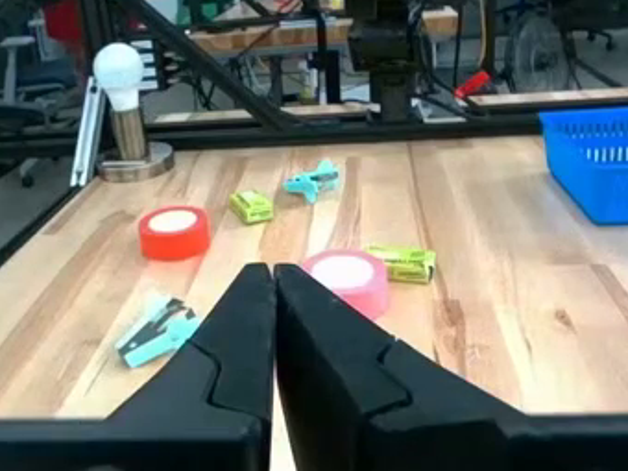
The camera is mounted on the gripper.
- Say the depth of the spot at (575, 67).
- 357.3 cm
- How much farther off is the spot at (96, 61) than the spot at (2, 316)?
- 22.5 cm
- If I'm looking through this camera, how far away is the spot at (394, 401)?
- 6.5 cm
